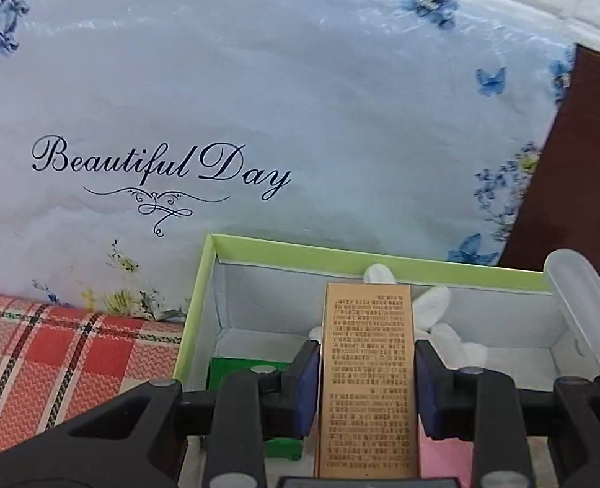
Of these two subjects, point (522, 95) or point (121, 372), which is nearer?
point (522, 95)

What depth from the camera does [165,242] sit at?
311 millimetres

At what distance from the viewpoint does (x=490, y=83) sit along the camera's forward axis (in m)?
0.235

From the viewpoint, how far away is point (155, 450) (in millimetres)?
77

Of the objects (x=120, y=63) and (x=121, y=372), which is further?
(x=121, y=372)

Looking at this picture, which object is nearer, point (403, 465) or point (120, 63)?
point (403, 465)

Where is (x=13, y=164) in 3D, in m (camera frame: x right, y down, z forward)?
(-0.199, -0.052, 0.269)

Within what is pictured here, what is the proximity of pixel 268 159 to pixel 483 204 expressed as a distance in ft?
0.469

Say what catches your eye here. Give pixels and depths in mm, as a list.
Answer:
- green box [276,247]: 285 mm
- gold carton [367,377]: 129 mm

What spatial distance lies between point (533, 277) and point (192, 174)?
23.7 centimetres

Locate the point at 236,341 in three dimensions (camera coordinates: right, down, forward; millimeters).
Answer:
(-47, 70, 327)

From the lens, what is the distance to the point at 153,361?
12.42 inches

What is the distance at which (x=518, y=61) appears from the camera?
0.226 metres

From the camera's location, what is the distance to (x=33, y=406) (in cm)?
26.7

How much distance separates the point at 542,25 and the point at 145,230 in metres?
0.287

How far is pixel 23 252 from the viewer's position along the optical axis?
0.319 metres

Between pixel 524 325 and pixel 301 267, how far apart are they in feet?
0.591

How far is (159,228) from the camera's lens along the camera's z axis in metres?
0.304
